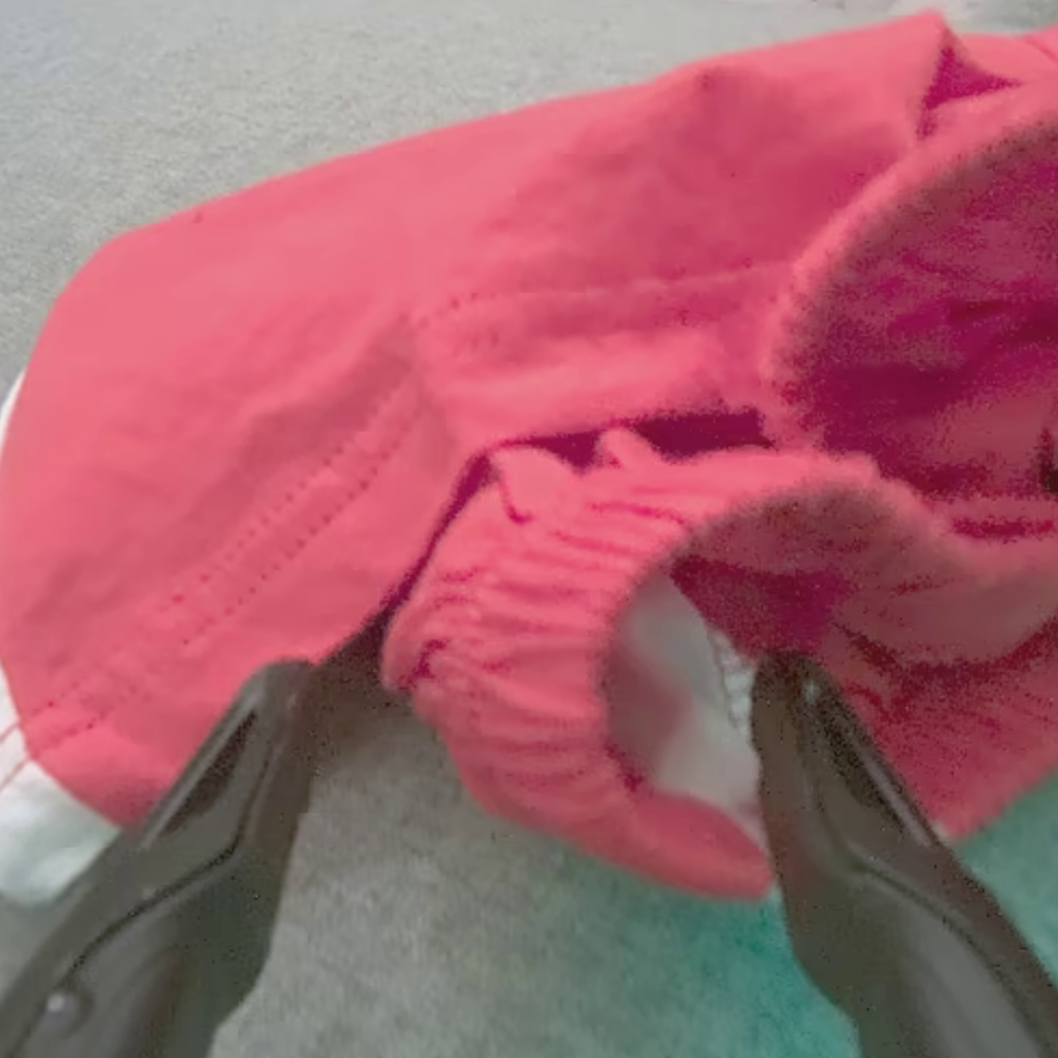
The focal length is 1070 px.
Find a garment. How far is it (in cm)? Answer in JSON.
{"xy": [1041, 369], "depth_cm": 11.2}
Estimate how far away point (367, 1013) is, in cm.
11.5
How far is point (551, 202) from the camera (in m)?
0.123
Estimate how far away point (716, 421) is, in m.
0.114
